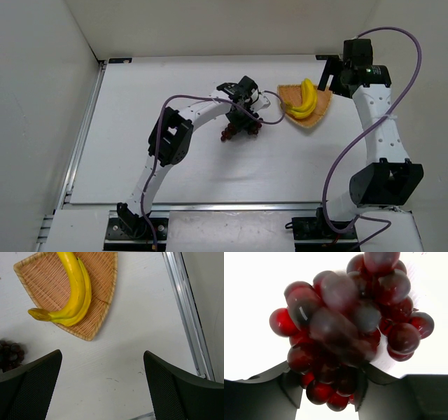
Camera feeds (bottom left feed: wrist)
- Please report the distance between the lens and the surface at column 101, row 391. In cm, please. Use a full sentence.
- In this image, the depth of the surface at column 101, row 391 is roughly 40.6 cm.
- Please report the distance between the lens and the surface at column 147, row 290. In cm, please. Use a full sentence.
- In this image, the depth of the surface at column 147, row 290 is roughly 36.3 cm.
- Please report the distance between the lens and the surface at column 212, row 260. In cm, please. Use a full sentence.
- In this image, the depth of the surface at column 212, row 260 is roughly 29.5 cm.
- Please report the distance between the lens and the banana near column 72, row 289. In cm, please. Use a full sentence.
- In this image, the depth of the banana near column 72, row 289 is roughly 28.4 cm.
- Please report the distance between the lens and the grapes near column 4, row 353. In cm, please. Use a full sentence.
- In this image, the depth of the grapes near column 4, row 353 is roughly 33.1 cm.
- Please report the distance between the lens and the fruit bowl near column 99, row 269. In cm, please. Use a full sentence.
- In this image, the depth of the fruit bowl near column 99, row 269 is roughly 32.8 cm.
